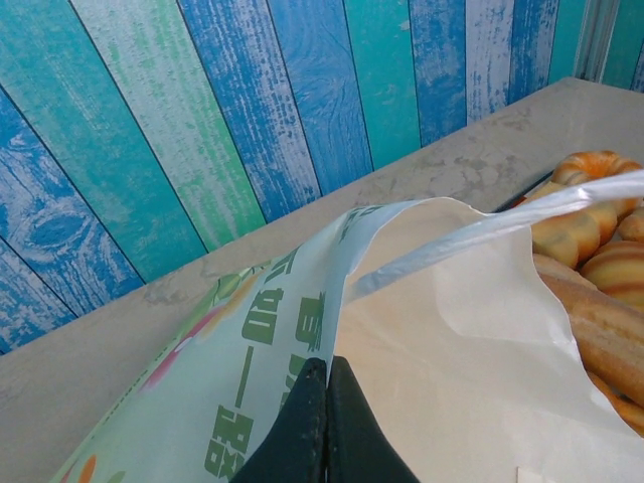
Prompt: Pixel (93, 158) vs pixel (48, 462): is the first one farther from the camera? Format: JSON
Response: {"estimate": true}

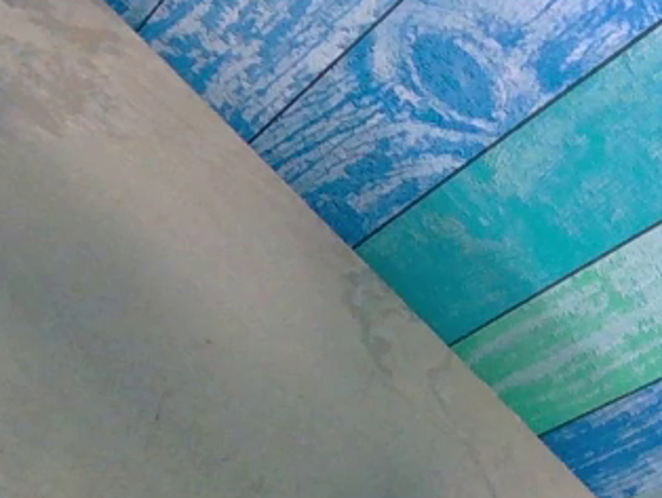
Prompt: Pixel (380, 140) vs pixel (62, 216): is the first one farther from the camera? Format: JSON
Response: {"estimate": true}

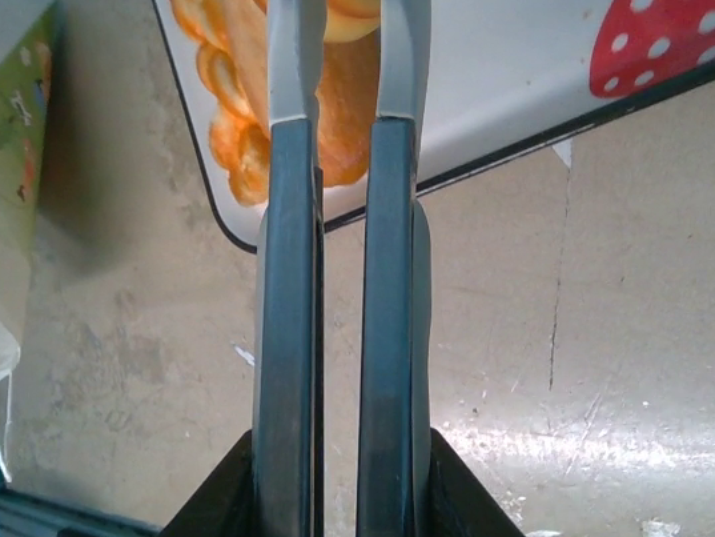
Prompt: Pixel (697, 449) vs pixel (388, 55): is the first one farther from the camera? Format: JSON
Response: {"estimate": true}

